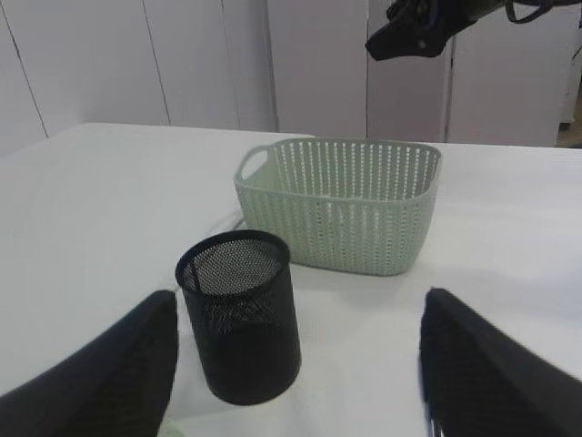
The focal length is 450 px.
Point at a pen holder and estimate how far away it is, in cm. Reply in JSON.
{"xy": [241, 314], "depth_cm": 30.1}
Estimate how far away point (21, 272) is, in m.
0.529
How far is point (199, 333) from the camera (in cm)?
32.1
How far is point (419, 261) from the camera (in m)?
0.477
